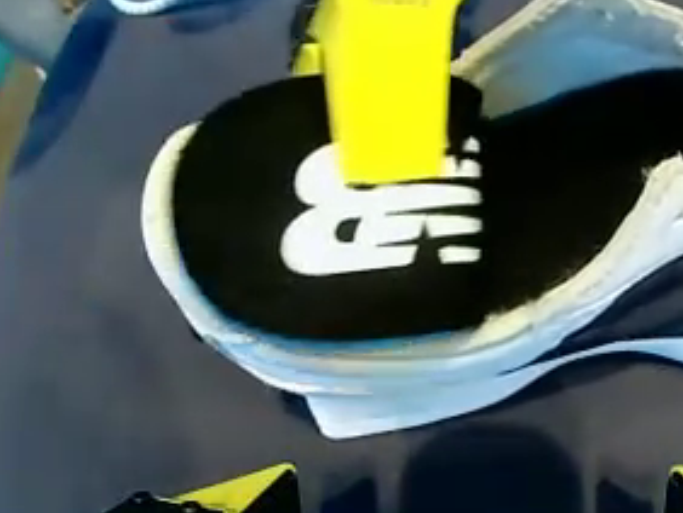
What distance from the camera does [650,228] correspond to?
8.5 centimetres

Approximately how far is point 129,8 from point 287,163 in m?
0.34

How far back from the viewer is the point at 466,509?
0.17 m

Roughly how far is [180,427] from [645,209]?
0.20m

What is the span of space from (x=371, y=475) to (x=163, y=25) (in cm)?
31.9

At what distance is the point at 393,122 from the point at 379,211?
1.8 centimetres

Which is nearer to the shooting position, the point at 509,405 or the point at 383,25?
the point at 383,25

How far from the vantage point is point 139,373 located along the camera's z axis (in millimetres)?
231

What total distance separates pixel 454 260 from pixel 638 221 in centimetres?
3.8

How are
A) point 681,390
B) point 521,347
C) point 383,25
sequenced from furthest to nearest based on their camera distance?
point 681,390 > point 521,347 > point 383,25

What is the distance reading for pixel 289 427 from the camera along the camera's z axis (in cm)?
20.0

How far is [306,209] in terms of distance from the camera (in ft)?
0.32

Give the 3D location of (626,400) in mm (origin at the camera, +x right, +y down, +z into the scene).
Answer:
(105, 55, 164)

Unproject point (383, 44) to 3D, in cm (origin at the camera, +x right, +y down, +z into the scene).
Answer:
(0.6, -3.9, 8.8)

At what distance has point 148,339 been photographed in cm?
23.5

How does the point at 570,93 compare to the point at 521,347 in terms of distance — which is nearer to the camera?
the point at 521,347

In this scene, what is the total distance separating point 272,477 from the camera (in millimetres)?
102

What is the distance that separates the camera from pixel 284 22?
0.938ft

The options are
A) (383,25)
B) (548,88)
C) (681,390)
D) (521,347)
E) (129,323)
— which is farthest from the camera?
(129,323)

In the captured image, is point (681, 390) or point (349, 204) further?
point (681, 390)

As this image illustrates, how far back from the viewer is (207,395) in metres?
0.22

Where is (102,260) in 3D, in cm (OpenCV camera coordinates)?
(-13.4, 0.0, 26.2)

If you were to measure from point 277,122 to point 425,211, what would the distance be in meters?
0.04
